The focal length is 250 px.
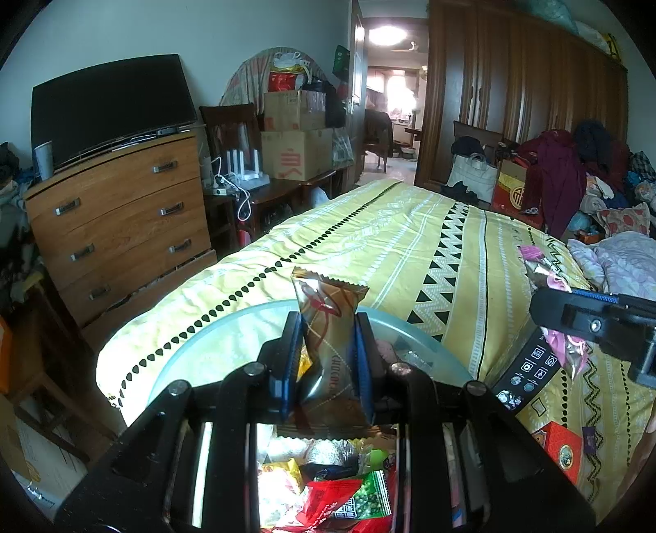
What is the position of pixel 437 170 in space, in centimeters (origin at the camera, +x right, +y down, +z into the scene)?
(91.5, -73.5, 179.6)

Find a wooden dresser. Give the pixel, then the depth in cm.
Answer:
(119, 222), 69.3 cm

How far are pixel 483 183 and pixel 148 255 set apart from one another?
197.4 cm

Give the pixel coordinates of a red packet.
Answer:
[562, 449]

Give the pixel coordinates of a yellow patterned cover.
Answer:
[410,238]

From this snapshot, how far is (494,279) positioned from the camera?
590mm

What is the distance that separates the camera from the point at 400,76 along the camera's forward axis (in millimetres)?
3565

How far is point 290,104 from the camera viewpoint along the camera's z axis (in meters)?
1.334

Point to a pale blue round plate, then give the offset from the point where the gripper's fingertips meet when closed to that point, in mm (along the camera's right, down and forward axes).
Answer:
(213, 353), offset (-125, 70, 122)

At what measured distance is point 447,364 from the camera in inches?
10.11

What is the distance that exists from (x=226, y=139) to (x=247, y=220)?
56.7 centimetres

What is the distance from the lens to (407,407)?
5.9 centimetres

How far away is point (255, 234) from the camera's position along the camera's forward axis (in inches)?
51.13

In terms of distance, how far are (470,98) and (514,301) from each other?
1.742 m

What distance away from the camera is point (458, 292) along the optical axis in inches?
21.03

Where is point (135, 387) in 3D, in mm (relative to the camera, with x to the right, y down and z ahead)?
(-278, 187, 258)

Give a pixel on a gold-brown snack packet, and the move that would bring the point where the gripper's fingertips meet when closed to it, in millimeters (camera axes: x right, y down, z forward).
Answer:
(328,324), offset (2, -8, -27)

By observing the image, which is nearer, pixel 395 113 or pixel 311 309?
pixel 311 309

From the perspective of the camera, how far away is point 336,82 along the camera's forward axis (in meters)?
2.101

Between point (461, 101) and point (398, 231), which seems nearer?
point (398, 231)

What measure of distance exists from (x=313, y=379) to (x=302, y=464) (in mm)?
162

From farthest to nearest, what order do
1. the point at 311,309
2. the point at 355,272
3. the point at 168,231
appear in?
the point at 168,231, the point at 355,272, the point at 311,309
